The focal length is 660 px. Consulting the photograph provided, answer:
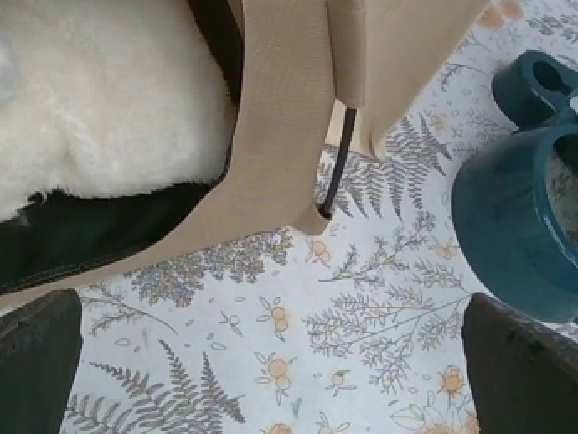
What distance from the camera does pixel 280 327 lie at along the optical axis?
0.432 meters

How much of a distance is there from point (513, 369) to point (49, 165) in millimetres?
285

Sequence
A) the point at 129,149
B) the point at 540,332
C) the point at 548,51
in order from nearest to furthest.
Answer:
the point at 540,332 < the point at 129,149 < the point at 548,51

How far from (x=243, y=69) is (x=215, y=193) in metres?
0.081

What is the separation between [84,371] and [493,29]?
0.503m

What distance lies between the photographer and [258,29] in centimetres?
29.8

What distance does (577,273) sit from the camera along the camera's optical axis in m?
0.463

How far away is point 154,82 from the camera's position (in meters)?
0.353

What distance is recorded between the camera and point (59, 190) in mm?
363

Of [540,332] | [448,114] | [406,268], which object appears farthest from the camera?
[448,114]

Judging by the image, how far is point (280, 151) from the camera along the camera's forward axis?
0.368 meters

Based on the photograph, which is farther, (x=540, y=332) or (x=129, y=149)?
(x=129, y=149)

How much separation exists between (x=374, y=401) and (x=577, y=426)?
14.02 inches

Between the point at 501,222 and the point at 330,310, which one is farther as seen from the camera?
the point at 501,222

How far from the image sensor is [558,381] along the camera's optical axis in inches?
3.85

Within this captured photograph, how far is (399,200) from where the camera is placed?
1.688ft

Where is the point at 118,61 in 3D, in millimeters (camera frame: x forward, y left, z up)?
(345, 91, 83)

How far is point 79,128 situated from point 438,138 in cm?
32.2

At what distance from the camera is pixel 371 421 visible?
0.429 m

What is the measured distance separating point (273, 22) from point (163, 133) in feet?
0.328

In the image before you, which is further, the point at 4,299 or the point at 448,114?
the point at 448,114

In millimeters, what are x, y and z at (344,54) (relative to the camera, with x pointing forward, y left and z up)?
(318, -27, 79)

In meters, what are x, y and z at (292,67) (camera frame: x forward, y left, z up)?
(0.321, -0.002, 0.073)
